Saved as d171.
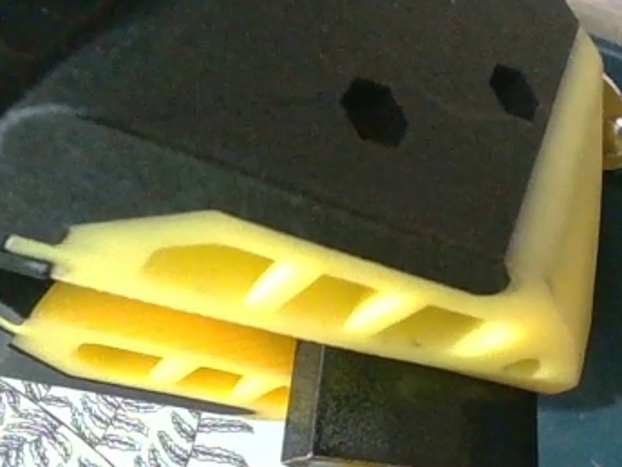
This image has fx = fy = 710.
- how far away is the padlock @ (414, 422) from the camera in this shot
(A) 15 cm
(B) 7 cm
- B
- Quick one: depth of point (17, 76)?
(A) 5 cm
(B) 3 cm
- A
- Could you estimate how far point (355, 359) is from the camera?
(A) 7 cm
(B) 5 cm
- A
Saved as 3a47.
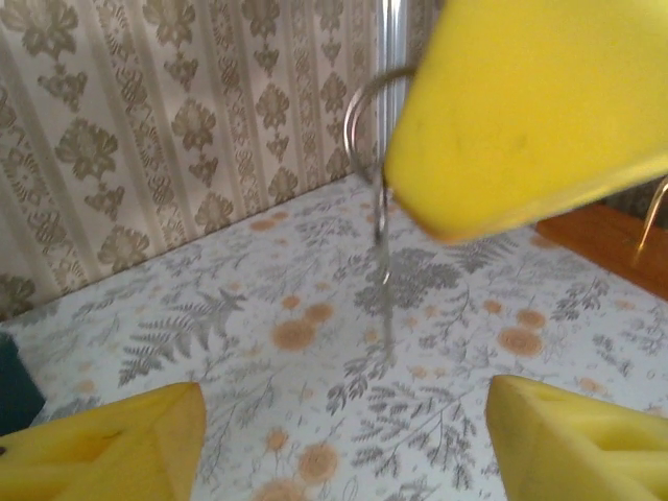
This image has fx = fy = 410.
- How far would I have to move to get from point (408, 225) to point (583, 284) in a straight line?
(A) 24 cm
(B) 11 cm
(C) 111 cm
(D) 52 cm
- A
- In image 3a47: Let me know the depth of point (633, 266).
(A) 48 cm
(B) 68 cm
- A
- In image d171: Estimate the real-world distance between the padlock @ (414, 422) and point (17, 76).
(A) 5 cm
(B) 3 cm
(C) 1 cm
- A
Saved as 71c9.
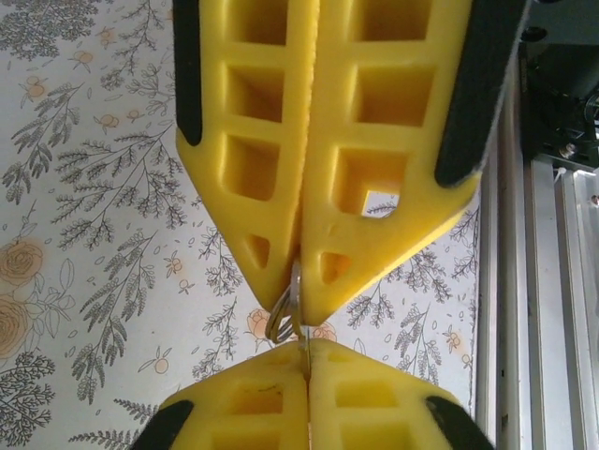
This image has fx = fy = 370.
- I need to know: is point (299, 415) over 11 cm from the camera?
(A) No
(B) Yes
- A
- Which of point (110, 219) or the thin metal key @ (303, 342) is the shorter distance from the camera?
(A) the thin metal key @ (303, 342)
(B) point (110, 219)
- A
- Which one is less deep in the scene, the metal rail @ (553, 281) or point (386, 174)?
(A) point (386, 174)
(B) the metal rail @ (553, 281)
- A
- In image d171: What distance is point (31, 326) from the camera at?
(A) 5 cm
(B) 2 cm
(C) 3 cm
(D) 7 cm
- D
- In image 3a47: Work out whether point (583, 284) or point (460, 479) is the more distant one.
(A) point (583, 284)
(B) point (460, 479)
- A
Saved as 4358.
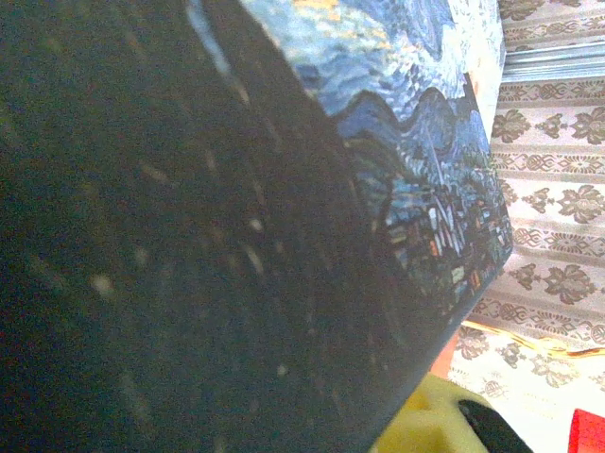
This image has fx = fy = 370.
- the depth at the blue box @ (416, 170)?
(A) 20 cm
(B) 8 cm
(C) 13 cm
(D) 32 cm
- B
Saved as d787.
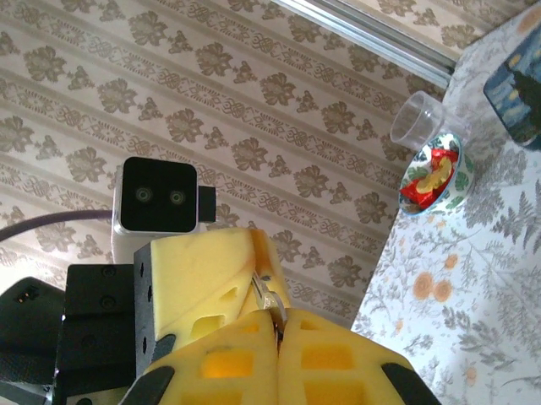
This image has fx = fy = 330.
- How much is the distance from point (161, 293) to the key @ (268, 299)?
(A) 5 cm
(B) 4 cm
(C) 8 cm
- B
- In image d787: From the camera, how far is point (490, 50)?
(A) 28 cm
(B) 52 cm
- B
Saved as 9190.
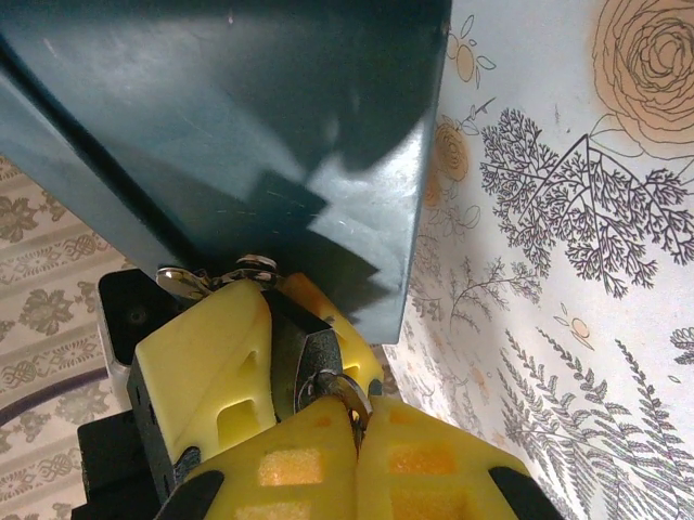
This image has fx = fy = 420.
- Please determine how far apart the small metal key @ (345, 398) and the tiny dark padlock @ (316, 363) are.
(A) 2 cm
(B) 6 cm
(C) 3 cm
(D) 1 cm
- D
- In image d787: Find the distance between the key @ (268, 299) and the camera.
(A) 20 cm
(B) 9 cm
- B
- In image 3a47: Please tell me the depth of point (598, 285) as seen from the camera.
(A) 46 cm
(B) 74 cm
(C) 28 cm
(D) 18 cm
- A
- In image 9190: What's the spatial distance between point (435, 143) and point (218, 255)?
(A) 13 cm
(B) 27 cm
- A
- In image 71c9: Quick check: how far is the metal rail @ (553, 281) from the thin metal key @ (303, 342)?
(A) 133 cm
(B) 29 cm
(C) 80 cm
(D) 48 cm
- B
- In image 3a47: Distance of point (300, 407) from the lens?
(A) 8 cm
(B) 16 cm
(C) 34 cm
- C
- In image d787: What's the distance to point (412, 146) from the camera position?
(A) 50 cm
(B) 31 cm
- A
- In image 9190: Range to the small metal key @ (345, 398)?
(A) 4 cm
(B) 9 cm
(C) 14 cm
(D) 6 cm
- B
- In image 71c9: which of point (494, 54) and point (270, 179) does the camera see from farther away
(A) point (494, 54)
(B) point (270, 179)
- B
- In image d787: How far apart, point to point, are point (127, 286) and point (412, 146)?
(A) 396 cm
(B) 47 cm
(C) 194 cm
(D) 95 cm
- B
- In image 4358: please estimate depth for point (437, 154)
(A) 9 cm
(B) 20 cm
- A
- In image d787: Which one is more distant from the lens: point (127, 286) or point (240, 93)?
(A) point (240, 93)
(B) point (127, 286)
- A
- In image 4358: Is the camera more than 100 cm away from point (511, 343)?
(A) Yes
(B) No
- B
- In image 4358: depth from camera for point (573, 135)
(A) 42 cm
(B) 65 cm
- B
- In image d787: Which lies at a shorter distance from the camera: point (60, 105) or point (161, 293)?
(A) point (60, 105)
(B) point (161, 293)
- B
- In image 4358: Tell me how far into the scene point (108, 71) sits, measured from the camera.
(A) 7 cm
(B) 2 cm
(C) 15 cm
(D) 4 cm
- D
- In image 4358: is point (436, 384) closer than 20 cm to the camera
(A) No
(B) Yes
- B
